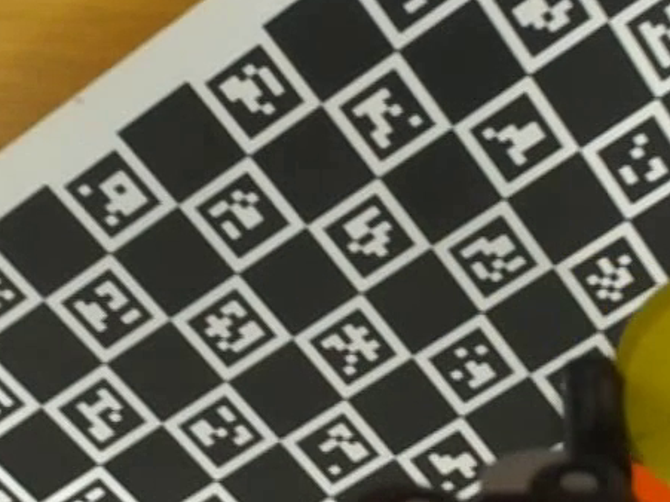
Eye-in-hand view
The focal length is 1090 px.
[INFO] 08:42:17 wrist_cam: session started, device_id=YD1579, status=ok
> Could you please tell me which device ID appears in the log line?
YD1579
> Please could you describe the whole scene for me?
A flat sheet with a pattern of dark squares and small black-and-white markers fills most of the view, tilted at an angle. A wooden-looking surface shows in the upper left corner. At the lower right, there are blurry dark parts along with something rounded and yellow and a patch of orange-red.
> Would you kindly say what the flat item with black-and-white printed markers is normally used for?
Camera calibration
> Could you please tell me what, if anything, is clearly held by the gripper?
Nothing that can be clearly seen
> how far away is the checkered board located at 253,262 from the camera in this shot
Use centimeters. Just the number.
25.5
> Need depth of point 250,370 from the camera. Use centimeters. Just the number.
26.5
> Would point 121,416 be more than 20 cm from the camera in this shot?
Yep.
